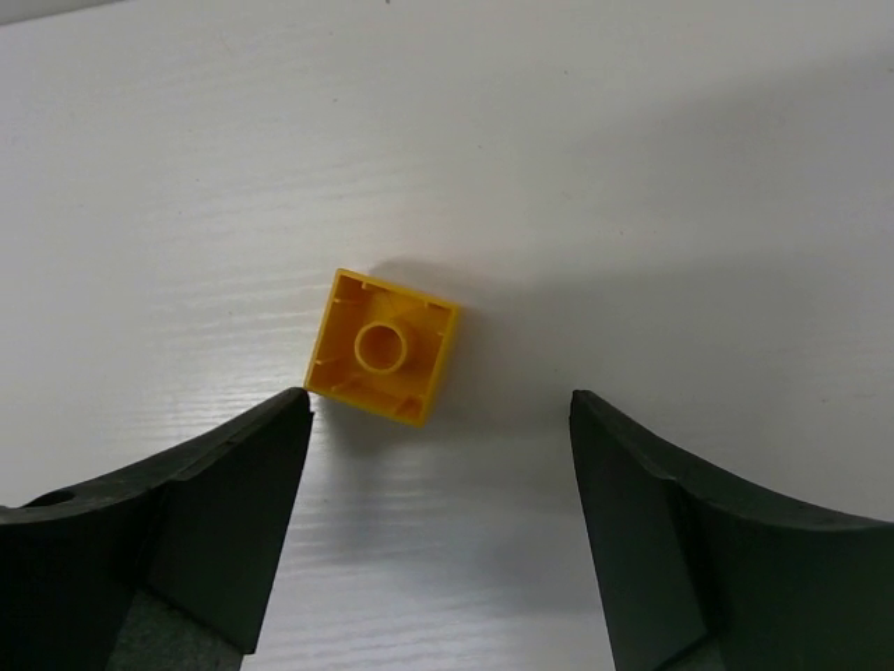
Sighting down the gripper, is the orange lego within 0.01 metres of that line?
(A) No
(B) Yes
A
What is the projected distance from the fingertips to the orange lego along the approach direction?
0.007 metres
